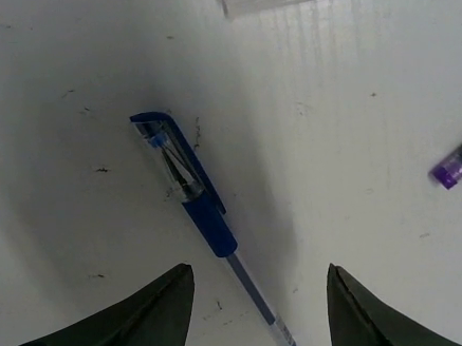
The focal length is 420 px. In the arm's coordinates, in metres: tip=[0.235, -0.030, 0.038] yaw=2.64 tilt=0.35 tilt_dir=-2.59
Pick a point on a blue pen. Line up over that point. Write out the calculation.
Blue pen: at (207, 213)
Going straight down, the gripper lands at: (248, 223)
Error right in the picture: about -0.016 m
Error up in the picture: about 0.011 m
Picture right, in the arm's axes = (cos(yaw), sin(yaw)) = (cos(2.64), sin(2.64)) = (-0.877, 0.481)
Picture up, in the arm's axes = (-sin(yaw), cos(yaw)) = (-0.481, -0.877)
Move = error right * picture right + error up * picture up = -0.016 * (-0.877, 0.481) + 0.011 * (-0.481, -0.877) = (0.009, -0.017) m
New position = tip + move = (0.235, -0.030) + (0.009, -0.017) = (0.244, -0.047) m
Length of the move = sqrt(0.009^2 + (-0.017)^2) = 0.019 m
Lined up already (within 0.02 m)? 0.019 < 0.02, so yes
